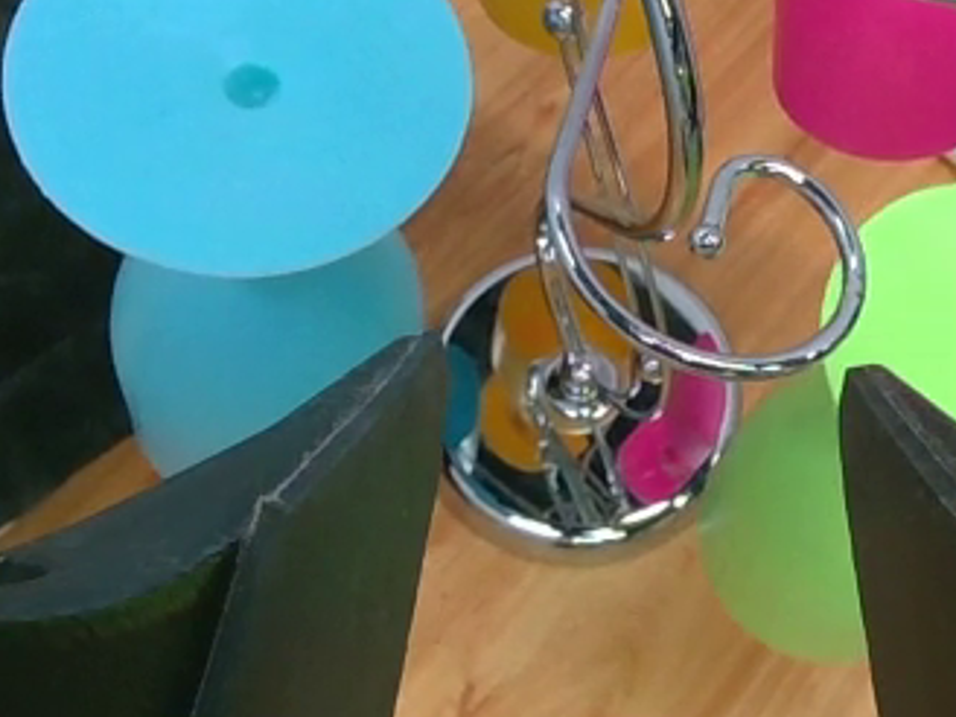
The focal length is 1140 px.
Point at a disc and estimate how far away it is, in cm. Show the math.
Location: (240, 71)
Opposite edges: (4, 84), (470, 84)
Apparent size = 470 - 4 = 466 px
Physical size ~ 7.4 cm
Distance from the camera = focal length * physical size / apparent size = 1140 * 7.4 / 466 = 18.1 cm
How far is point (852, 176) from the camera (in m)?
0.597
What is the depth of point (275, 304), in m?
0.251
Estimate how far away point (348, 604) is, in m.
0.104
